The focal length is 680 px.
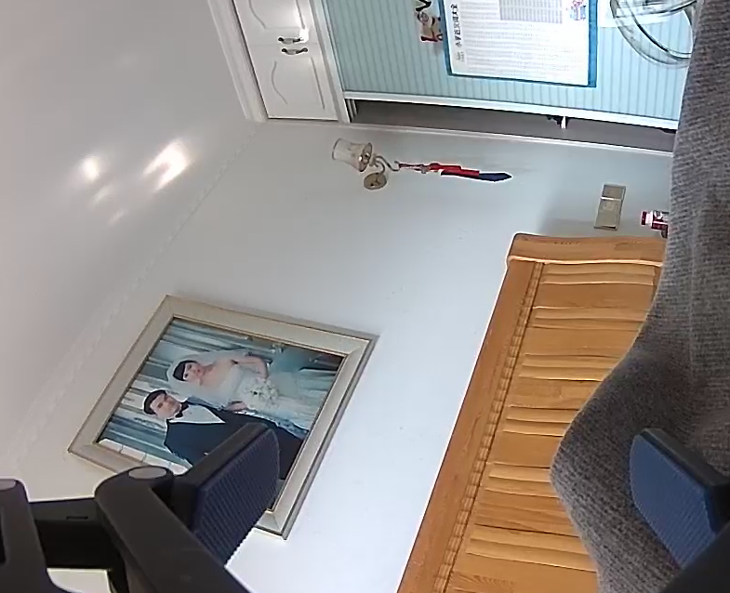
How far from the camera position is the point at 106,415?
7.837 feet

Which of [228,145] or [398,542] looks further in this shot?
[228,145]

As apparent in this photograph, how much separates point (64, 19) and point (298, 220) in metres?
1.260

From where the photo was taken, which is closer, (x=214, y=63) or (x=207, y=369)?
(x=207, y=369)

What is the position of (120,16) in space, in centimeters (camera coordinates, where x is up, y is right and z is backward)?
(109.8, -100.9, -251.2)

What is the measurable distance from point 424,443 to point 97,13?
198.7 cm

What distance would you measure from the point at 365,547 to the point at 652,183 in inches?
71.59

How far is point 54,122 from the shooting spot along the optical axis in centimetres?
232.8

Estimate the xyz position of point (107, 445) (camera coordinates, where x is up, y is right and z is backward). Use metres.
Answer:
(-0.521, -0.915, -2.298)

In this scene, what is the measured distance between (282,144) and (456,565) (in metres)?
2.234

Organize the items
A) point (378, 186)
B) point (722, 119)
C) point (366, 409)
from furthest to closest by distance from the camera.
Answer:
point (378, 186) > point (366, 409) > point (722, 119)

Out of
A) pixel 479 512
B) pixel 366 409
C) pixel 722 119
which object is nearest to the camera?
pixel 722 119

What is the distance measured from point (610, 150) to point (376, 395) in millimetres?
1508

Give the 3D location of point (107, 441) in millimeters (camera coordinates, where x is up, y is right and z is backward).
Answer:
(-508, -920, -2313)

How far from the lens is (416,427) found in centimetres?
212.9

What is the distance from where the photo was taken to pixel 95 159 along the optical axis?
2.567 meters

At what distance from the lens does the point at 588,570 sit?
59.16 inches

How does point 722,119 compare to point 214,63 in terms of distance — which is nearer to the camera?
point 722,119

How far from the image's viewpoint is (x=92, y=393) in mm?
2465

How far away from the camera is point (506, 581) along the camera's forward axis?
1.566 meters

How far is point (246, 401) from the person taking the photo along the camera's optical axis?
232.5cm

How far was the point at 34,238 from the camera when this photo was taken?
235.2cm

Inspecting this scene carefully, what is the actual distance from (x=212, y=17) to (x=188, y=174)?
744 millimetres
